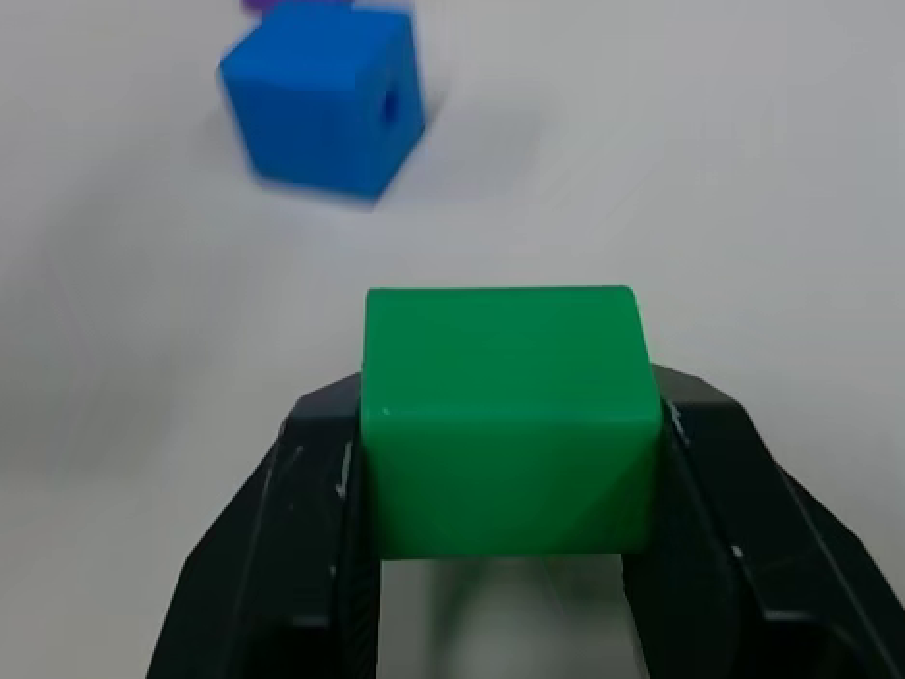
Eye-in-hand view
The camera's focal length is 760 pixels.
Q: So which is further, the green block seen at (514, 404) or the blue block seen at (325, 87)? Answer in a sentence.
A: Comparing the blue block seen at (325, 87) and the green block seen at (514, 404), the more distant object is the blue block.
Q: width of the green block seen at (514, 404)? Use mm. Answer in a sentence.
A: A gripper closing on the green block seen at (514, 404) needs an opening of about 29mm.
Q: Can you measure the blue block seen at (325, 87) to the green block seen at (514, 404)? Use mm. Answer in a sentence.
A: Going straight from the blue block seen at (325, 87) to the green block seen at (514, 404) covers 90mm.
